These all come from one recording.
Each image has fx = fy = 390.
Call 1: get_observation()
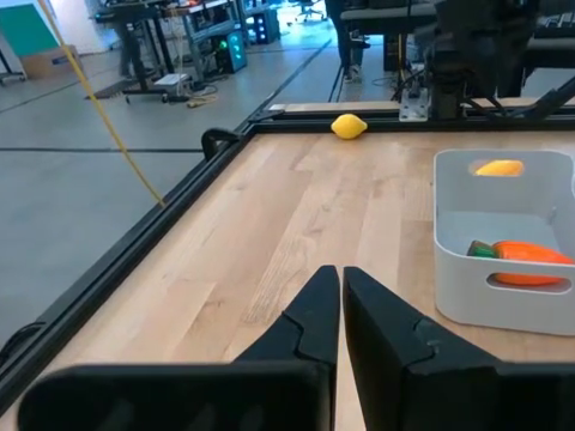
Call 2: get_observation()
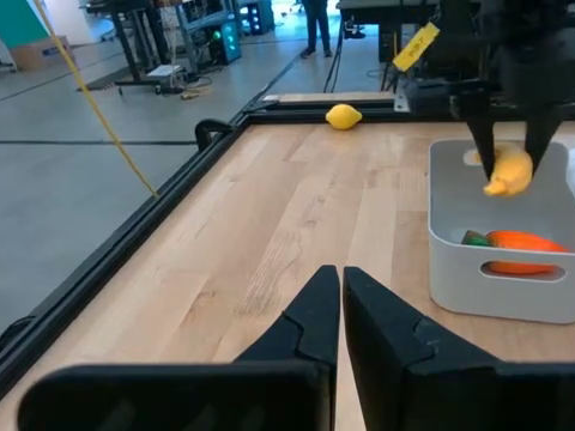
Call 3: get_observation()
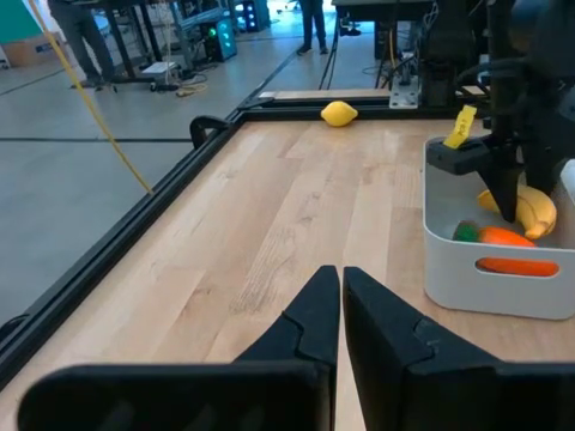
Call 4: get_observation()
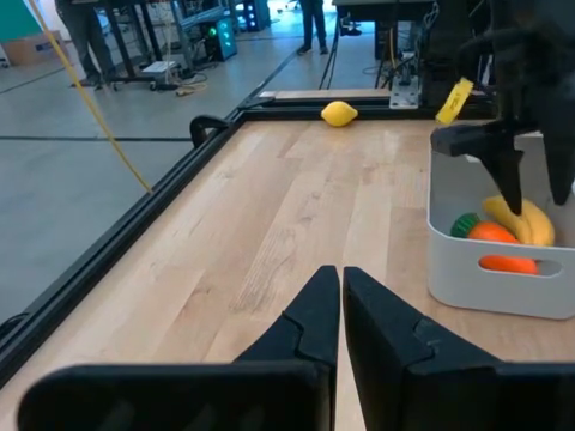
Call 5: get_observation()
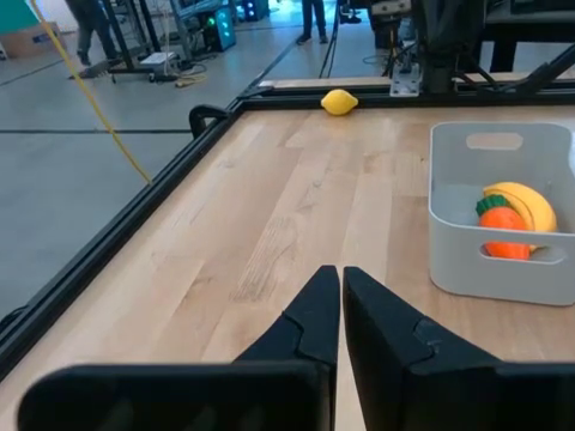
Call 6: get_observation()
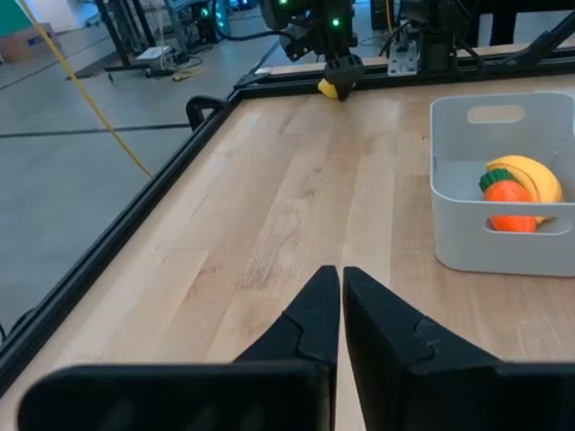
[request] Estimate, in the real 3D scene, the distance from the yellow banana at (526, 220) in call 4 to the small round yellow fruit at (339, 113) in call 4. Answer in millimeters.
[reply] 403 mm
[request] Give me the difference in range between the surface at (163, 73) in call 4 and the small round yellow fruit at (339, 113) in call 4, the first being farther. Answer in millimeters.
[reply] 4073 mm
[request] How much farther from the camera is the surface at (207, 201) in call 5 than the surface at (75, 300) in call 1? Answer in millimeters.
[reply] 110 mm
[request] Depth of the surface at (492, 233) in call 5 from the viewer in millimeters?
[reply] 285 mm
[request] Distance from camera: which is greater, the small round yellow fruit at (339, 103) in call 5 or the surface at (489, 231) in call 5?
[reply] The small round yellow fruit at (339, 103) in call 5
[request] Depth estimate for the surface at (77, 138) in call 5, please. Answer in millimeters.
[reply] 3458 mm
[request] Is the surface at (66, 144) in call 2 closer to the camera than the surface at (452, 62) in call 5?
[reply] Nope
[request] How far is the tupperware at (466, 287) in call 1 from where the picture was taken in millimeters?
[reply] 310 mm
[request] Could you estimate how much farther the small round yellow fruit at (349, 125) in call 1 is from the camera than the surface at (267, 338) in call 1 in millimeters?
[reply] 636 mm
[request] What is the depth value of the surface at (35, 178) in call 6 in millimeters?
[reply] 2953 mm
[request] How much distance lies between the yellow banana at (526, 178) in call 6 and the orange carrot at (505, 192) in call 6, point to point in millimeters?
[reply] 34 mm
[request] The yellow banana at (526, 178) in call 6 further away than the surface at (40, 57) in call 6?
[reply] Nope
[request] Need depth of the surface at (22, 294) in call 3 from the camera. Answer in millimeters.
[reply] 1906 mm
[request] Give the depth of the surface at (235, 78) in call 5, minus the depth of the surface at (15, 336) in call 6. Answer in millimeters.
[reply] 3920 mm
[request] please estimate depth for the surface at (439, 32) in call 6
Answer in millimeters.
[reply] 620 mm
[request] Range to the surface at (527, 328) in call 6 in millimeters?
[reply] 281 mm
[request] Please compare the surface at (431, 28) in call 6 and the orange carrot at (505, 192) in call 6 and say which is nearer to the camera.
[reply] The orange carrot at (505, 192) in call 6
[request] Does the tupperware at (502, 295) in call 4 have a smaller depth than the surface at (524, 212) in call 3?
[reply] Yep
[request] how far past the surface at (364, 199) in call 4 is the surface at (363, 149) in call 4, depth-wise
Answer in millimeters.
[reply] 120 mm
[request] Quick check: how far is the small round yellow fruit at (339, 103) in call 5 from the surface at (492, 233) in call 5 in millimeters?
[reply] 463 mm
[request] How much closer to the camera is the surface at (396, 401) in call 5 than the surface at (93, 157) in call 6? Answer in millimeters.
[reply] 3012 mm
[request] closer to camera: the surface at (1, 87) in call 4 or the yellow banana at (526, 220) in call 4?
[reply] The yellow banana at (526, 220) in call 4
